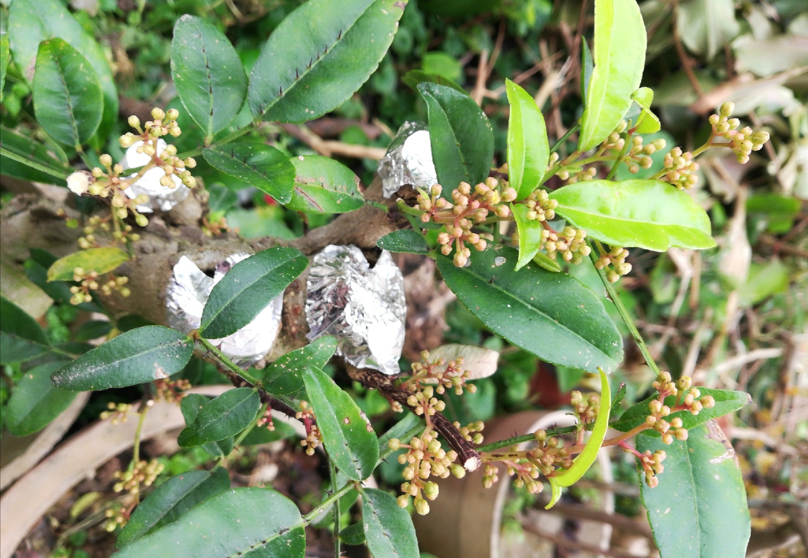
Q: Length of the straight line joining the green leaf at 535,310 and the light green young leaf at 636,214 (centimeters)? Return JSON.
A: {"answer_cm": 5}
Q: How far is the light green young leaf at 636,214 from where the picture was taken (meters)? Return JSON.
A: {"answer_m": 0.21}
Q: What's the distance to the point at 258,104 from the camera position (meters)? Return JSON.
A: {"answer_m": 0.25}
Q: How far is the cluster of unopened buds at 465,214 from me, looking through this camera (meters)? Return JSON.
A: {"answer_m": 0.21}
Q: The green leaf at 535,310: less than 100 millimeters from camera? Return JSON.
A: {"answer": false}
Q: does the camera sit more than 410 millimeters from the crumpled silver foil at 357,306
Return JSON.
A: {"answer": false}
